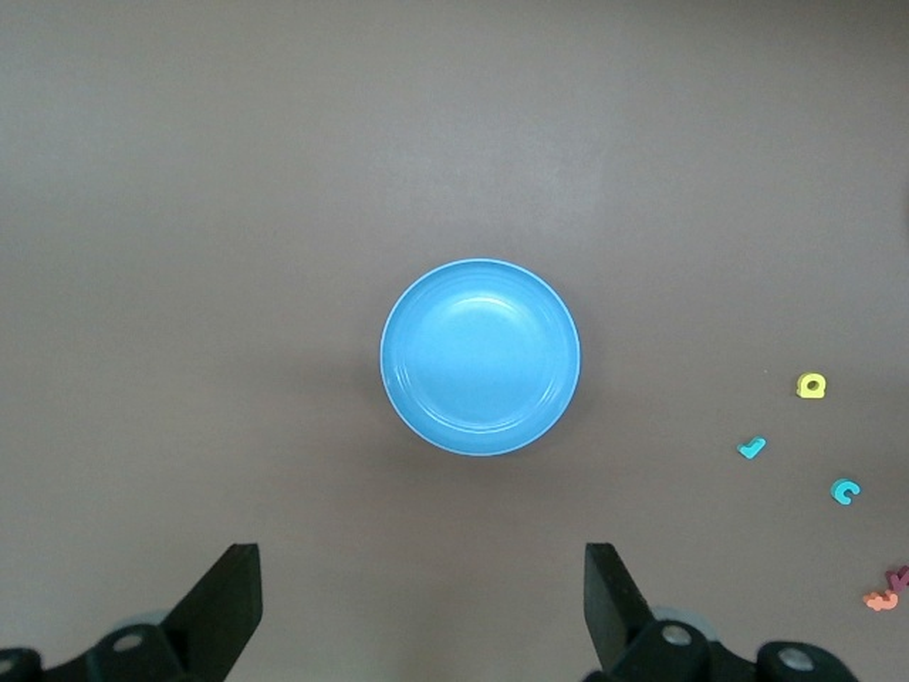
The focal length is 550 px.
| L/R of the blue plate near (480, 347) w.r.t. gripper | right |
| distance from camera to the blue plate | 0.560 metres |
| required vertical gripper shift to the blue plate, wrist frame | up 0.027 metres |
